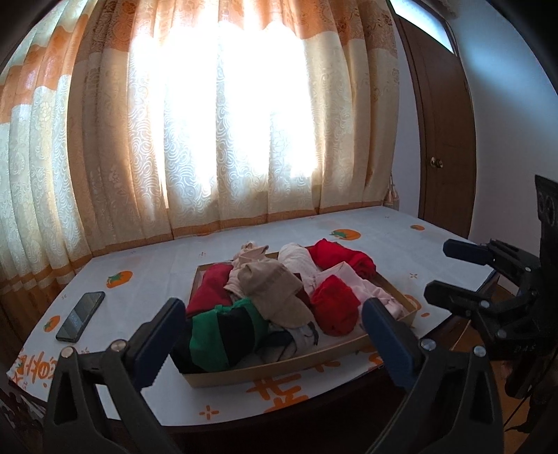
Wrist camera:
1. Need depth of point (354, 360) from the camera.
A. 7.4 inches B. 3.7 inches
A. 7.4 inches
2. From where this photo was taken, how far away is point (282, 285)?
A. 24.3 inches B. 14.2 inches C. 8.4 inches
C. 8.4 inches
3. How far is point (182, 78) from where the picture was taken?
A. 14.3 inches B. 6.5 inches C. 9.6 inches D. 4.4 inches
A. 14.3 inches
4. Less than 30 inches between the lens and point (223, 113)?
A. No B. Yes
B. Yes
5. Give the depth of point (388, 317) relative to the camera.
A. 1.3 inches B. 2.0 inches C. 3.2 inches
C. 3.2 inches
